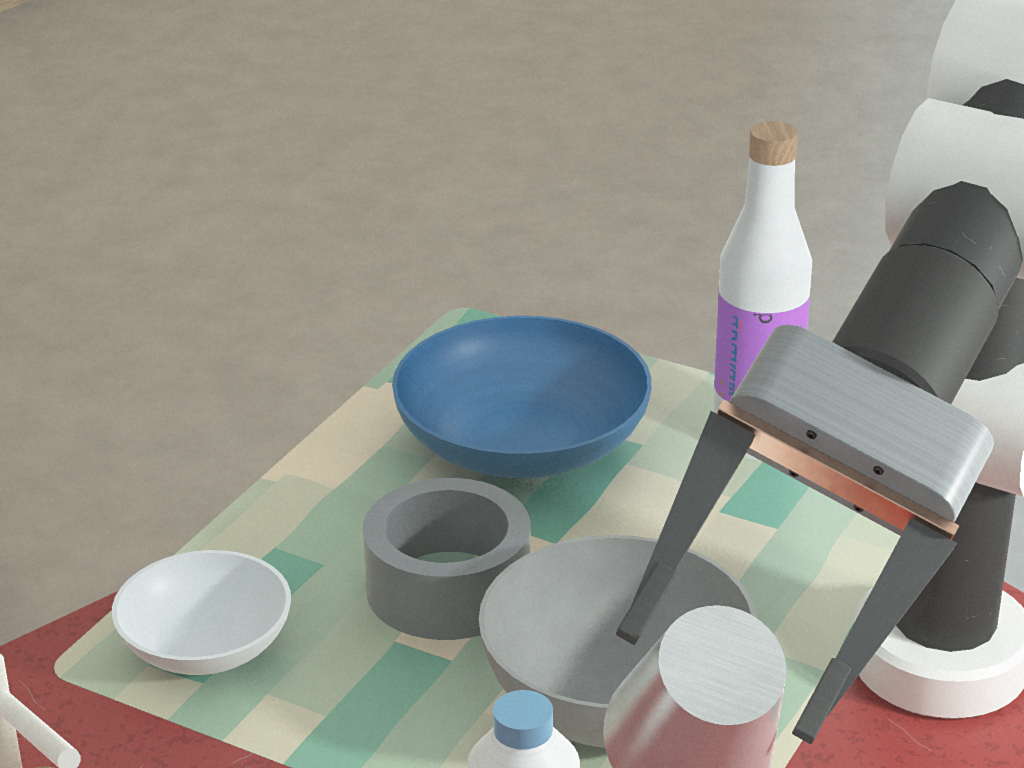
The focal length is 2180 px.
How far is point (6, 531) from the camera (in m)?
2.52
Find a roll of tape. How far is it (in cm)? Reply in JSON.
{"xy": [438, 529], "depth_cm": 138.5}
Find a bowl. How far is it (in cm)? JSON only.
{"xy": [202, 611], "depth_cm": 133.9}
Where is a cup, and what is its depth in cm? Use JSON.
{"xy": [700, 696], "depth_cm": 89.5}
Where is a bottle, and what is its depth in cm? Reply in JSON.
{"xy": [761, 261], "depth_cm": 140.6}
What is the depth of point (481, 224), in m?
3.15
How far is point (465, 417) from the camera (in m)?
1.52
